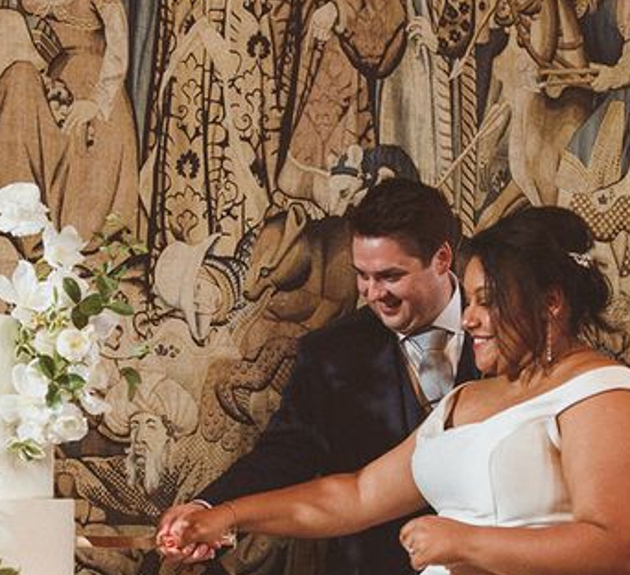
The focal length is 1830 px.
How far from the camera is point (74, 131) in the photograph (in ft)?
16.8

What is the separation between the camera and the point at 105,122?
5.17 meters

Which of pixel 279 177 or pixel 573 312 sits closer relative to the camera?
pixel 573 312

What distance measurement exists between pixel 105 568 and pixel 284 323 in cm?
88

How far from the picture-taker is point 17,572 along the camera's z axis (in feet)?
12.8

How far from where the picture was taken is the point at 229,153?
5.36 metres

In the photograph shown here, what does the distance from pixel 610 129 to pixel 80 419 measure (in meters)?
2.61

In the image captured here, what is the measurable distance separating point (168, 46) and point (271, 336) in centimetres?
90

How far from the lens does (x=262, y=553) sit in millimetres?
5357

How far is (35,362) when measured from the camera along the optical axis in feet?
13.4

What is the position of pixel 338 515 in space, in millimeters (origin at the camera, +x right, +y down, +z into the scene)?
(60, 595, 4857)

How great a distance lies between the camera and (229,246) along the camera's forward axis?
17.5 feet

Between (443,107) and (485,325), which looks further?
(443,107)

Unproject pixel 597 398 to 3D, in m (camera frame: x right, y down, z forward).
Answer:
(0.65, 0.25, 4.23)

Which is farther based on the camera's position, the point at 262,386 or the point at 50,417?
the point at 262,386

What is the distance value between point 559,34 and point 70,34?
1.72 m

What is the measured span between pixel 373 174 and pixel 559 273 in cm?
133

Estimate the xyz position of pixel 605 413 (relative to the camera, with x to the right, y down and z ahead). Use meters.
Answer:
(0.66, 0.29, 4.21)

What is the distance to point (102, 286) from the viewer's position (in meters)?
4.19

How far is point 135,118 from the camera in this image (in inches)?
205

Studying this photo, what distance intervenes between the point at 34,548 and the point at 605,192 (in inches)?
105
